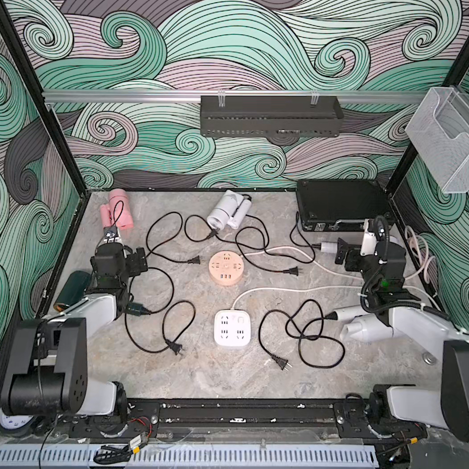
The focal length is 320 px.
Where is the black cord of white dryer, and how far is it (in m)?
(290, 270), 0.994 m
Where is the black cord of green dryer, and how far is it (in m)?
(174, 347), 0.846 m
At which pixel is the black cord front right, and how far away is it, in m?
(333, 316), 0.887 m
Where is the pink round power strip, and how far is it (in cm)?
(226, 268), 98.6 cm
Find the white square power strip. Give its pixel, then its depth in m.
(232, 328), 0.868 m
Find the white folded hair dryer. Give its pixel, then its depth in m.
(232, 209), 1.127 m
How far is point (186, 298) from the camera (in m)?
0.946
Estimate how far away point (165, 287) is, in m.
0.974
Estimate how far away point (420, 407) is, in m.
0.553
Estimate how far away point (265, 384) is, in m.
0.802
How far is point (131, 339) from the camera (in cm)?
85.6
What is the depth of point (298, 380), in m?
0.807
